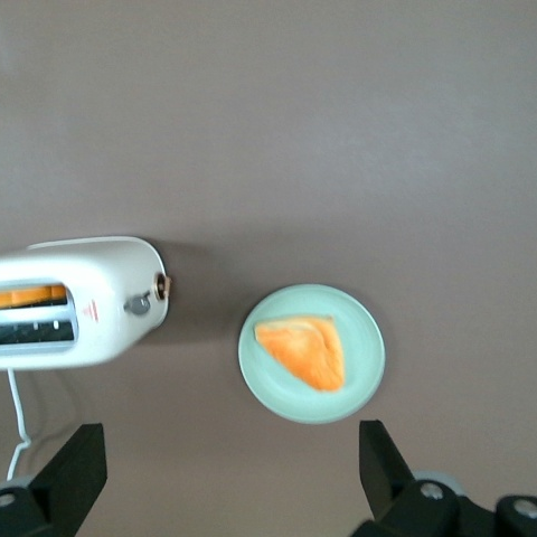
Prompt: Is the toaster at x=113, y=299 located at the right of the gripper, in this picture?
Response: nope

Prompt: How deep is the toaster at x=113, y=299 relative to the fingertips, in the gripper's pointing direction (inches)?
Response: The toaster at x=113, y=299 is 12.4 in ahead.

